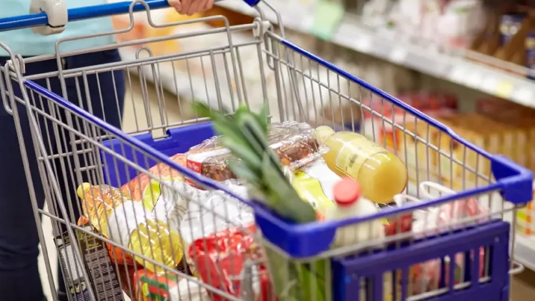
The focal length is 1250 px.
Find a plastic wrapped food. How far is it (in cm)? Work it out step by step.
Location: (278, 138)
Edge pixels: (186, 164), (312, 137)
Size in pixels = √((312 − 186)² + (164 − 137)²) = 129 px
Real size ≈ 23.7 cm
Distance = focal length × real size ÷ size in pixels = 1250 × 23.7 ÷ 129 = 229.7 cm
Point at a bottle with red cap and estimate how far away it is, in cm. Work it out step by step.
Location: (351, 210)
Edge pixels: (341, 180), (361, 242)
Size in pixels = √((361 − 341)² + (242 − 180)²) = 65 px
Real size ≈ 10.0 cm
Distance = focal length × real size ÷ size in pixels = 1250 × 10.0 ÷ 65 = 192.3 cm
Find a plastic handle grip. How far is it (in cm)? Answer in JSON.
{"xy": [99, 11], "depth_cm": 246.8}
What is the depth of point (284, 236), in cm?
183.3
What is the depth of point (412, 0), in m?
3.789
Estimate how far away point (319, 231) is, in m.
1.822
